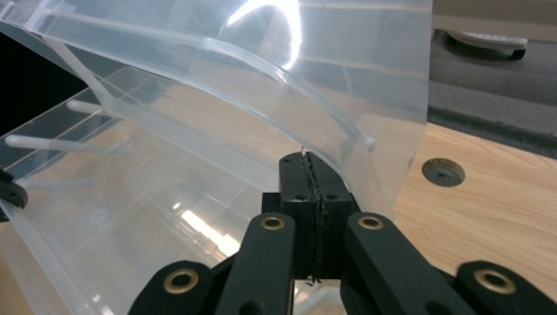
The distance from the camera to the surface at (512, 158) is 35.7 centimeters.
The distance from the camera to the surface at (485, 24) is 107.8 centimeters.
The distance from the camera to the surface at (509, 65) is 141.6 centimeters.
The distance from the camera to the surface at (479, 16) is 107.5 centimeters.
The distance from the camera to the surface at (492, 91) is 131.2 centimeters.
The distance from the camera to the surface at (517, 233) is 29.4 centimeters.
